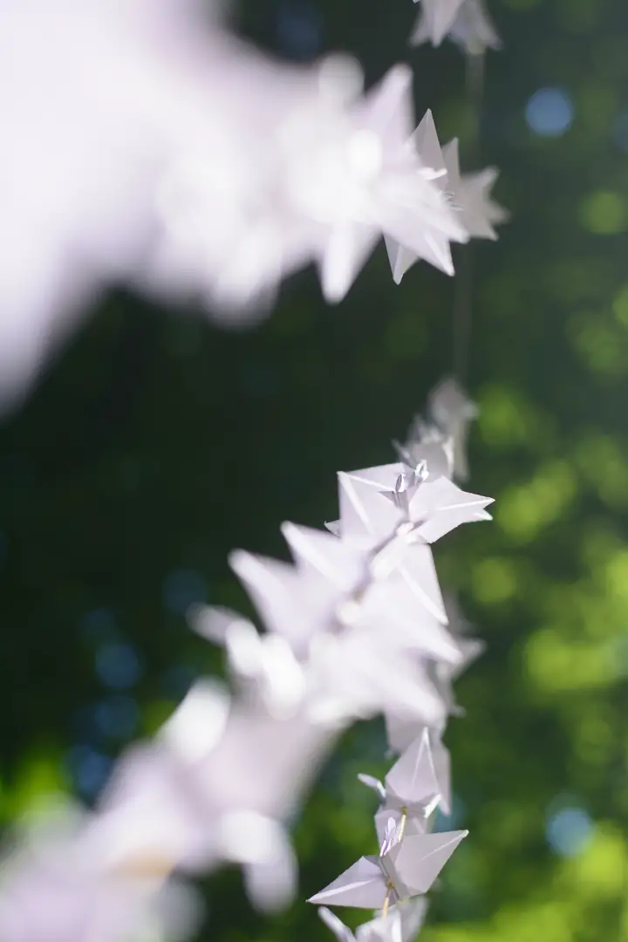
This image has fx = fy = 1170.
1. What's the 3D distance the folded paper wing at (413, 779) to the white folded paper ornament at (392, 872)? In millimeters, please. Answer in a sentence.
Measured point to point, the folded paper wing at (413, 779) and the white folded paper ornament at (392, 872) are 33 mm apart.
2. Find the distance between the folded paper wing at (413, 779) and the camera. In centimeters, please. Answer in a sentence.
Measured from the camera, the folded paper wing at (413, 779) is 40.0 cm away.
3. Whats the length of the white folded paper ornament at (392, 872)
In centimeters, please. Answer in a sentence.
In real life, the white folded paper ornament at (392, 872) is about 5.6 cm long.
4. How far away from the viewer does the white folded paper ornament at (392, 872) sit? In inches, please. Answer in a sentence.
The camera sees the white folded paper ornament at (392, 872) at a depth of 15.0 in.
